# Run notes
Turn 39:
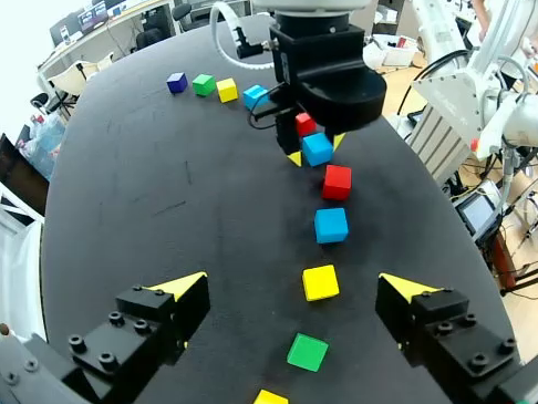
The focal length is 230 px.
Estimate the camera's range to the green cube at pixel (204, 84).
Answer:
Roughly 14.9 inches.
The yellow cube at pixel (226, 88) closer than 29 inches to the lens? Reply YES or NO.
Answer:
YES.
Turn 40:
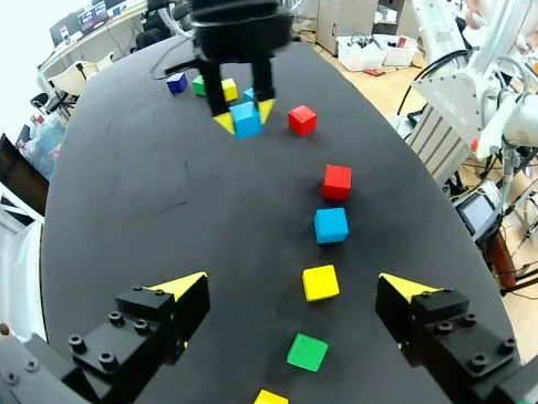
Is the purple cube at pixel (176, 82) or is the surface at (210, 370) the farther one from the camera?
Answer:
The purple cube at pixel (176, 82).
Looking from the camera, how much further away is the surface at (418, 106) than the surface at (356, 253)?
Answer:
Roughly 45.0 inches.
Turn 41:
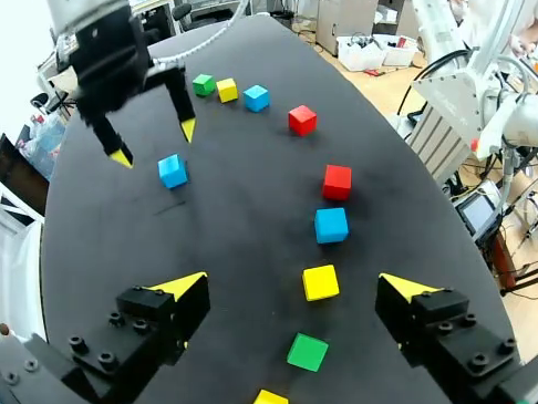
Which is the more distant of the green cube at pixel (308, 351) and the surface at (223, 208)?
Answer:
The surface at (223, 208).
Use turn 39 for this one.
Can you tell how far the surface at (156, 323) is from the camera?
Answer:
Roughly 2.6 inches.
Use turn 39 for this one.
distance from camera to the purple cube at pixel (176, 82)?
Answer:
Roughly 15.6 inches.
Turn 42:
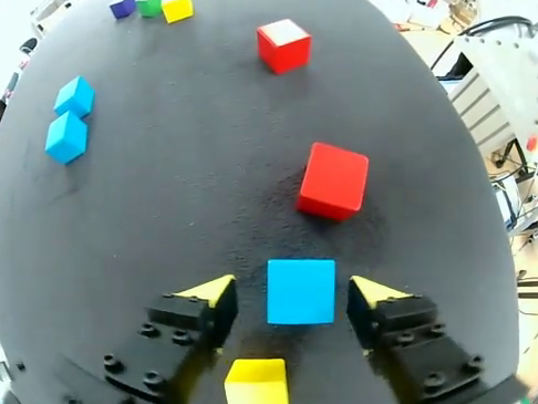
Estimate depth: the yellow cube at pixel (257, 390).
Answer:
Roughly 3.4 inches.
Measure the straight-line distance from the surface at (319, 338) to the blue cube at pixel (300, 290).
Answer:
Roughly 1.9 inches.
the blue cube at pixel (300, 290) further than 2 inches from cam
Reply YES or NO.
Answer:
YES.
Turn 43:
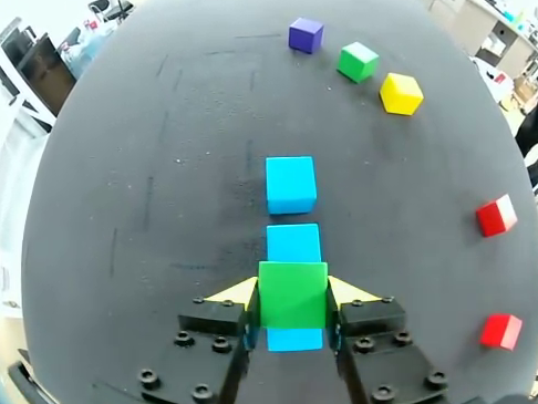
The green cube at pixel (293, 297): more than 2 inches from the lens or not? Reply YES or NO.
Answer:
YES.
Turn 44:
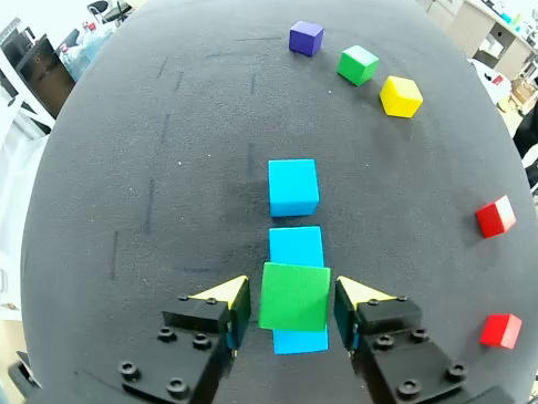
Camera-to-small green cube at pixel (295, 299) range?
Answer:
Roughly 3.6 inches.
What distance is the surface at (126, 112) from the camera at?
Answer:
Roughly 8.3 inches.
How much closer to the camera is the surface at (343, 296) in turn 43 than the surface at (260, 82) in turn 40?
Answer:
5.3 inches.
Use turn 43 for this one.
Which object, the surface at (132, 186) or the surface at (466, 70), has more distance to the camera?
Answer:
The surface at (466, 70).
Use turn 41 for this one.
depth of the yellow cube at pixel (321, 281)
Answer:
Roughly 8.4 inches.
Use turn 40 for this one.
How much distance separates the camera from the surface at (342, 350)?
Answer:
Roughly 8.0 inches.
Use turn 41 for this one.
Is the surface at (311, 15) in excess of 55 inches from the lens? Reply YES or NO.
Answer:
YES.
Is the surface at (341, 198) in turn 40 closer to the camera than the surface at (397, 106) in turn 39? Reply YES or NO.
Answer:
YES.
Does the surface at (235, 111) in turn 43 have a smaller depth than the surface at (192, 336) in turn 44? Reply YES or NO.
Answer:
NO.
